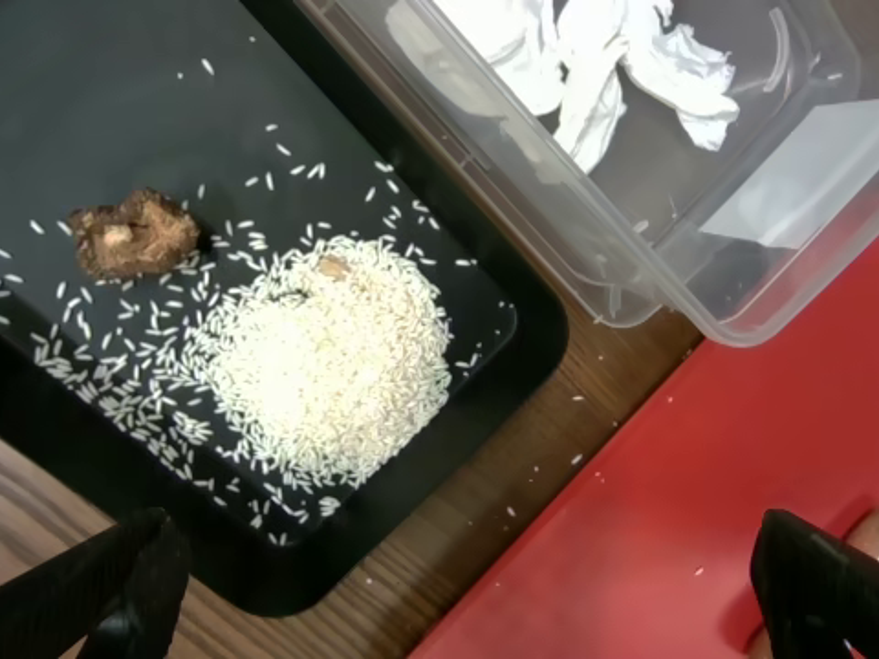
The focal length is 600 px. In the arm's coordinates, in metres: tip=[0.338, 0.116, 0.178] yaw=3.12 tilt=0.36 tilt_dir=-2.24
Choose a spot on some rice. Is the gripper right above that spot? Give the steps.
Rice: at (332, 357)
Spot straight below the gripper: (377, 337)
Gap right in the image ≈ -0.021 m
Gap up in the image ≈ -0.008 m
Image right, in the arm's axes = (cos(yaw), sin(yaw)) = (cos(3.12), sin(3.12)) = (-1.000, 0.022)
Image up, in the arm's axes = (-sin(yaw), cos(yaw)) = (-0.022, -1.000)
Move = gap right × image right + gap up × image up = -0.021 × (-1.000, 0.022) + (-0.008) × (-0.022, -1.000) = (0.021, 0.008) m
New position = tip + move = (0.338, 0.116) + (0.021, 0.008) = (0.359, 0.124) m
Distance to move = √(0.021² + 0.008²) = 0.022 m
Lined up (within 0.02 m)? 0.022 ≥ 0.02, so no
